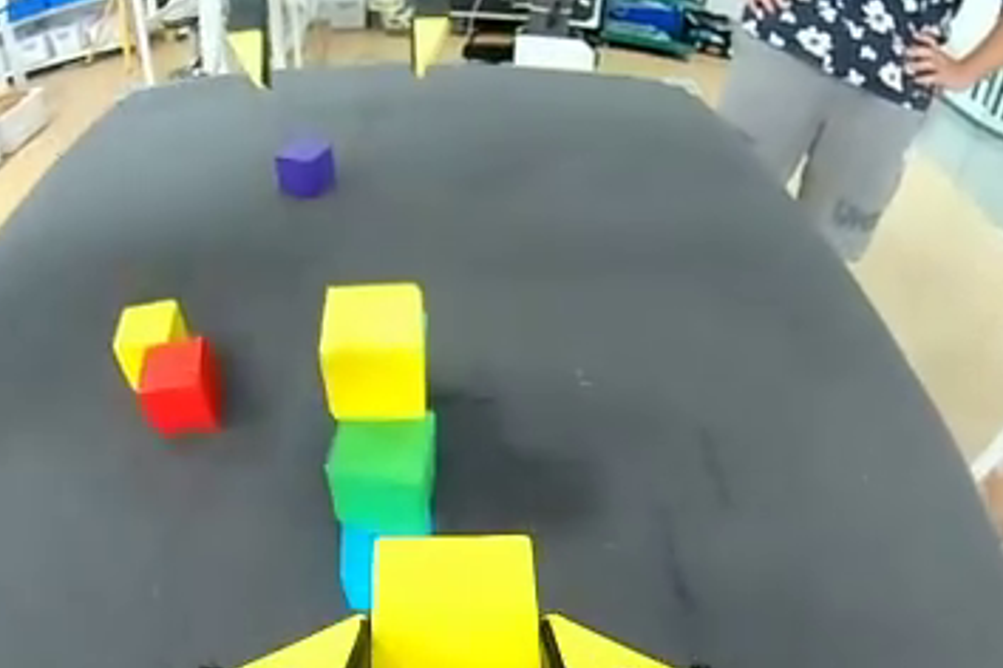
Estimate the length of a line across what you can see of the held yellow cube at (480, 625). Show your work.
True span ~ 3.0 cm
Endpoints: (372, 625), (539, 625)
Span in the image = 539 - 372 = 167 px
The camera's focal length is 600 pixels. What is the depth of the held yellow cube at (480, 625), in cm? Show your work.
Distance = focal length * true span / span in the image = 600 * 3.0 / 167 = 10.8 cm
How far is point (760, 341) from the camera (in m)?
0.319
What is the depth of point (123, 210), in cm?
37.8
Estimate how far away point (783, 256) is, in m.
0.383
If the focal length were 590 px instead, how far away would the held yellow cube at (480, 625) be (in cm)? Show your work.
Distance = focal length * true span / span in the image = 590 * 3.0 / 167 = 10.6 cm
